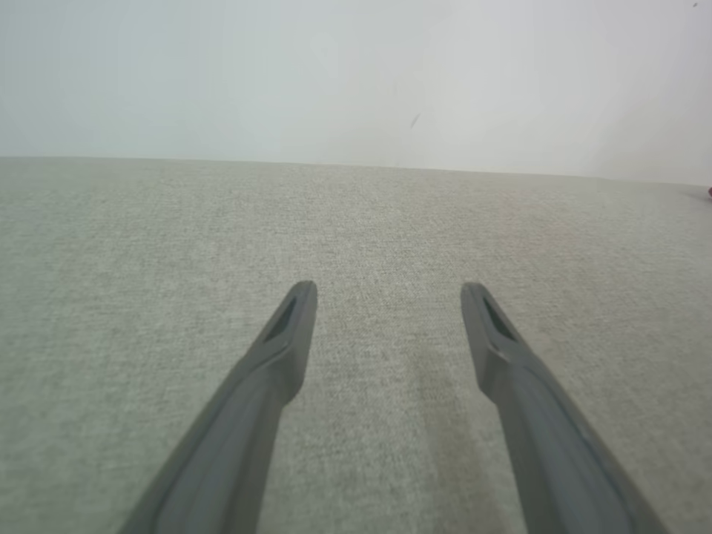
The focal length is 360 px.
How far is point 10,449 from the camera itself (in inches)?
3.42

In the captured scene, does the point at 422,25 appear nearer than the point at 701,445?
No

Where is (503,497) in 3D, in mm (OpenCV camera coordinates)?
(38, 59, 87)

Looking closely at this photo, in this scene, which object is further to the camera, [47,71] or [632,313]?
[47,71]

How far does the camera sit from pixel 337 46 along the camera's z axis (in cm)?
41.3

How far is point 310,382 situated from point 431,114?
0.452 meters

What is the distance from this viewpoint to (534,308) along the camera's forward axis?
14.8 cm

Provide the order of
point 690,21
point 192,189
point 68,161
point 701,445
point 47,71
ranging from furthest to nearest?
point 690,21, point 47,71, point 68,161, point 192,189, point 701,445

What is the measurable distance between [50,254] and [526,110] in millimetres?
552

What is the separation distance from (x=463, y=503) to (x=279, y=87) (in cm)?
44.7

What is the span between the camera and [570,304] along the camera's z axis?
15.3 cm

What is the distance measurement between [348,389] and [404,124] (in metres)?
0.438

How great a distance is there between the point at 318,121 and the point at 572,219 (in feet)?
1.072

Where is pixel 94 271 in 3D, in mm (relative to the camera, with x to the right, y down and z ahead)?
(-102, 2, 143)

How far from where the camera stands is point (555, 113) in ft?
1.678

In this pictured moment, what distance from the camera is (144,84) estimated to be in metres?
0.396

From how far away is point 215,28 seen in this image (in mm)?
382

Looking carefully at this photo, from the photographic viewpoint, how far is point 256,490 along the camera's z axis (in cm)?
6.5

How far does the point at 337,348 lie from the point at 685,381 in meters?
0.132

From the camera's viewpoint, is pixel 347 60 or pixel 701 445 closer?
pixel 701 445

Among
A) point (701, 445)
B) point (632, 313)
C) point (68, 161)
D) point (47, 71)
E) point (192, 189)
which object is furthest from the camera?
point (47, 71)

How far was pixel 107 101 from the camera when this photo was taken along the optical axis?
397 mm

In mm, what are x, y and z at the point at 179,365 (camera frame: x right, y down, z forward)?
(-54, 30, 110)
